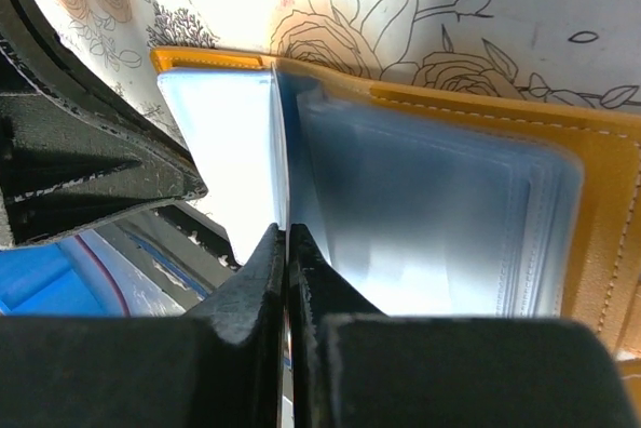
> With sorted(objs, key=lambda o: -o.x), would the wallet appear after or before a detection at the image's centre column?
before
> Which side should I shove the floral-print cloth at pixel (x=548, y=5) from, left or right, so it slides out of the frame across the closer side edge?
left
> Compared with panning right, does panning the camera left carry less or more chance of the wallet blocking the middle of the view?
less
